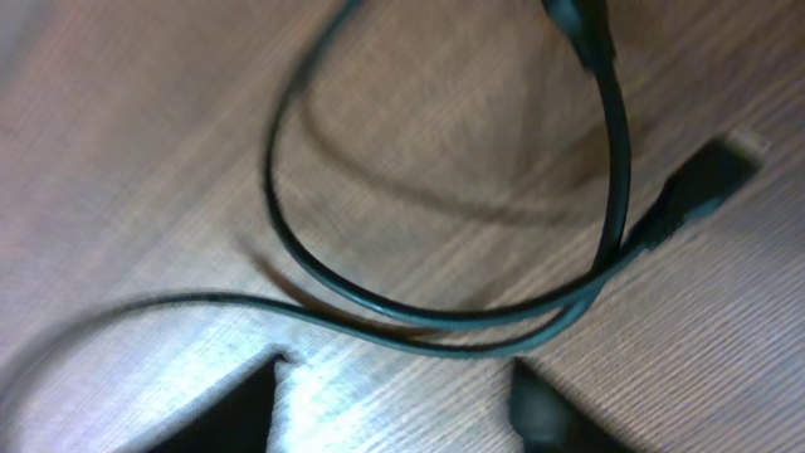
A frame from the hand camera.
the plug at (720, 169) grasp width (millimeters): 18
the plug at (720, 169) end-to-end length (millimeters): 46
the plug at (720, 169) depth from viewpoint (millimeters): 138
